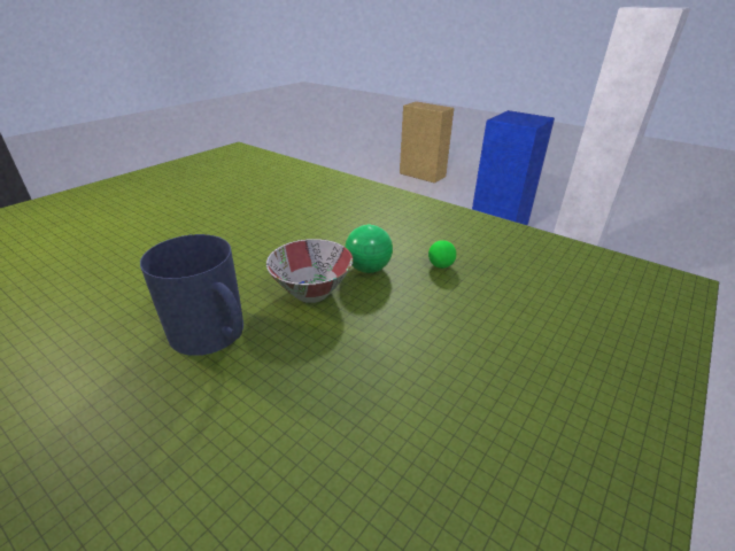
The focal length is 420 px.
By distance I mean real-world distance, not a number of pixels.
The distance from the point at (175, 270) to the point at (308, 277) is 16.6 cm.
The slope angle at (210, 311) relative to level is 89°.
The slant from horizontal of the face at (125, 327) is 0°.
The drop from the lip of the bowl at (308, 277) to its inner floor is 4.6 cm.
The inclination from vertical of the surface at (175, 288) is 0°.
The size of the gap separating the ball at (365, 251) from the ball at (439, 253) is 5.3 cm.
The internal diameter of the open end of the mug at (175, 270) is 8.6 cm.
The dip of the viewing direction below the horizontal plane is 34°.
